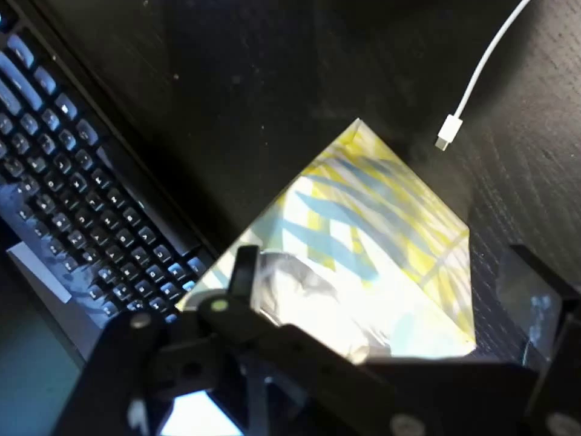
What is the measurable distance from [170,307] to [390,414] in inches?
13.35

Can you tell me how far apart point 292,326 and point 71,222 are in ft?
1.093

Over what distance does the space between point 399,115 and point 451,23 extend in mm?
62

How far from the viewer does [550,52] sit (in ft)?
0.835

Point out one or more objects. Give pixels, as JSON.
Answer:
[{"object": "patterned tissue box", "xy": [359, 217]}]

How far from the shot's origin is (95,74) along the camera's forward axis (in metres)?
0.356

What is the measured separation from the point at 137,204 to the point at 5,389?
157mm

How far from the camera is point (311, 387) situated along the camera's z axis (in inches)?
3.16

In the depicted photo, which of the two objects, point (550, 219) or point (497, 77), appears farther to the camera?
point (550, 219)

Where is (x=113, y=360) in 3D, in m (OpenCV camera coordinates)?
(-0.037, 0.030, 0.094)

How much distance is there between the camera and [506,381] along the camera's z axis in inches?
3.53

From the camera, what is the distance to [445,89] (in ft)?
0.917

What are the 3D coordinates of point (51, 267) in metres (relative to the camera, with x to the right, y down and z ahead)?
(-0.212, 0.044, 0.401)

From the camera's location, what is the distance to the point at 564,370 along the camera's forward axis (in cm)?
8.3

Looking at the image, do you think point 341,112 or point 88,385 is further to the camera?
point 341,112

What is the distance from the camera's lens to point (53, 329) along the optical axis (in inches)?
13.54

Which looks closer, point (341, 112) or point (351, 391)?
point (351, 391)

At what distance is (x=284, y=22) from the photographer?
29.5 centimetres
